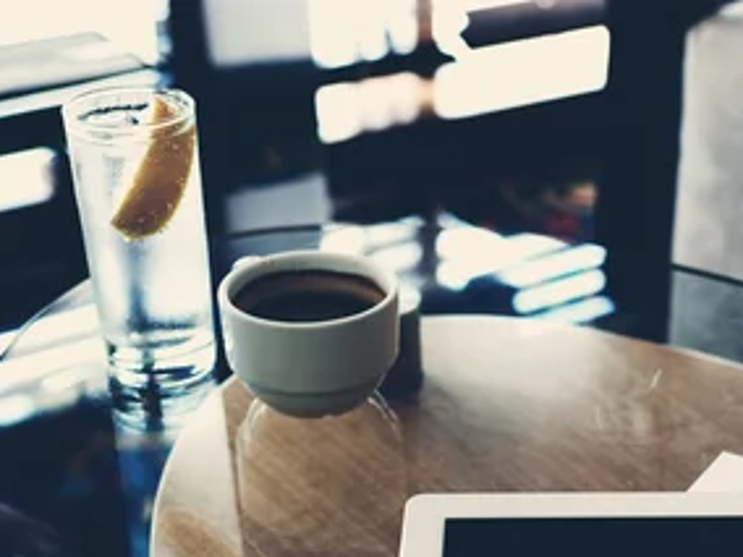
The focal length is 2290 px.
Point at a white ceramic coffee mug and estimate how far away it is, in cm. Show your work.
Pixel: (312, 343)
Edge pixels: (226, 336), (398, 343)
Span in the image = √((398 − 226)² + (343 − 336)²) = 172 px
Actual span ≈ 8.0 cm
Depth = focal length × actual span ÷ span in the image = 2290 × 8.0 ÷ 172 = 106.5 cm
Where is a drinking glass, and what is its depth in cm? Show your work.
Pixel: (145, 231)
Edge pixels: (124, 87), (168, 385)
Span in the image = √((168 − 124)² + (385 − 87)²) = 301 px
Actual span ≈ 14.9 cm
Depth = focal length × actual span ÷ span in the image = 2290 × 14.9 ÷ 301 = 113.4 cm
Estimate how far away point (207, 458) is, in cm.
112.5
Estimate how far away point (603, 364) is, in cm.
122.5
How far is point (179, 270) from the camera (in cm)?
114.3
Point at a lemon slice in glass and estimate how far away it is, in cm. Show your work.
Pixel: (158, 176)
Edge pixels: (134, 239), (181, 113)
Span in the image = √((181 − 134)² + (239 − 113)²) = 134 px
Actual span ≈ 6.5 cm
Depth = focal length × actual span ÷ span in the image = 2290 × 6.5 ÷ 134 = 111.1 cm
